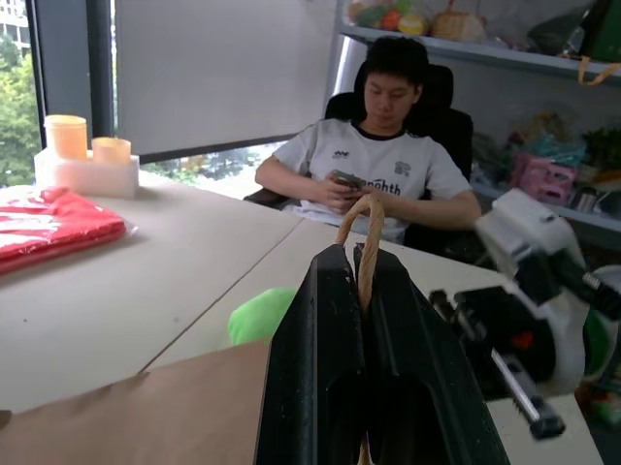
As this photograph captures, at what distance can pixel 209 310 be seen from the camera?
0.42 metres

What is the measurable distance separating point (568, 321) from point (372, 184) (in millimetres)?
893

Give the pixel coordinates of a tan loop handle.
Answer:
(368, 230)

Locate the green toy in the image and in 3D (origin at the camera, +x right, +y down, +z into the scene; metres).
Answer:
(261, 314), at (-0.046, 0.079, 0.368)

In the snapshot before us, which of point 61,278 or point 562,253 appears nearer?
point 562,253

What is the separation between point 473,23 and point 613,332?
4.506 ft

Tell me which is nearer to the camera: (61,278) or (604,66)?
(61,278)

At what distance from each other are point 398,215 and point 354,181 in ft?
0.53

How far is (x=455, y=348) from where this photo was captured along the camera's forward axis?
6.3cm

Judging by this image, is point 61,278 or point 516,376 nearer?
point 516,376

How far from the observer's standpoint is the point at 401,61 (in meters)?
0.96

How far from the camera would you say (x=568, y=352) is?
0.21m

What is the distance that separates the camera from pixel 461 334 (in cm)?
22.8

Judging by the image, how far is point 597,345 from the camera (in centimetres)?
20.9

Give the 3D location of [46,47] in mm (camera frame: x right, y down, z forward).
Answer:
(-614, -432, 883)

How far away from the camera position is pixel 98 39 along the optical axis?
2.847 feet

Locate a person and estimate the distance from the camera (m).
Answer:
(374,160), 1.084 m

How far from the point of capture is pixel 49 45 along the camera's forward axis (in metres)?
0.88

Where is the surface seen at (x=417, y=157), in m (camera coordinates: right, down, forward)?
(0.305, -0.214, 1.083)

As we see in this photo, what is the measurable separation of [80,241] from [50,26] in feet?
2.27
